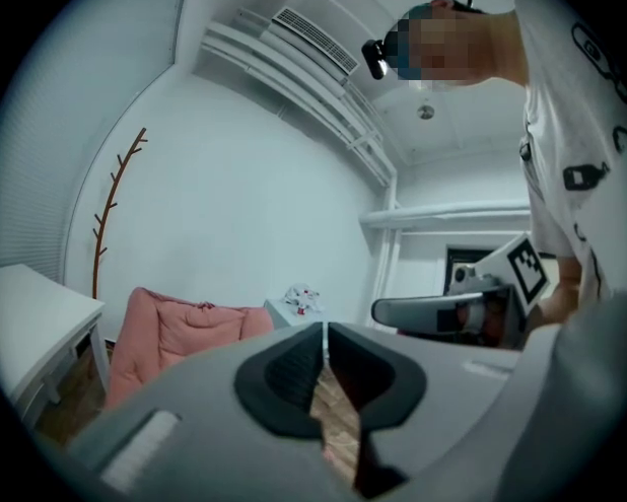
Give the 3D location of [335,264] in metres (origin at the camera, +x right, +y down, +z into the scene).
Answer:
(0.280, 0.170, 1.946)

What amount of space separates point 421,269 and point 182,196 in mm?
2697

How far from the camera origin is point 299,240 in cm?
161.0

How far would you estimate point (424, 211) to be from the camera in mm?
1483

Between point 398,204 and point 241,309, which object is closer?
point 241,309

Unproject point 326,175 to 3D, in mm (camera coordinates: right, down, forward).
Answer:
(157, -945, 1800)

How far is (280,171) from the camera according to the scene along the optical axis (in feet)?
4.703

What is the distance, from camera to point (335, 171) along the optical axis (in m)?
1.902

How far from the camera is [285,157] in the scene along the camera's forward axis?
1.455 metres

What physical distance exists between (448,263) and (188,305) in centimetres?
271.1

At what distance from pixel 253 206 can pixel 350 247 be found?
4.589 feet

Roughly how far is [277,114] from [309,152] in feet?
1.930

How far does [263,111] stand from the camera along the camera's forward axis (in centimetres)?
125.2

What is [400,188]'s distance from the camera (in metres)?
2.159

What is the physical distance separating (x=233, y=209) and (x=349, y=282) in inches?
67.74

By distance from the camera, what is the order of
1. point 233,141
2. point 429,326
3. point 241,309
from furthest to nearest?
point 233,141, point 241,309, point 429,326

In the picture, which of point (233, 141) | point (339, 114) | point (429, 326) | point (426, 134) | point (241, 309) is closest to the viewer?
point (429, 326)

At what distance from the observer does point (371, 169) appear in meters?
2.003

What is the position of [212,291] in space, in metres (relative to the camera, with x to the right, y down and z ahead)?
(-0.829, 0.335, 1.114)

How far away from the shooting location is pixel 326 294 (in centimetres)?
186.7

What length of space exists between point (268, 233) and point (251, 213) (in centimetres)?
24.3

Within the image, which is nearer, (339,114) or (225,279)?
(225,279)

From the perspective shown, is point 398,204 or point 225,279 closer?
point 225,279
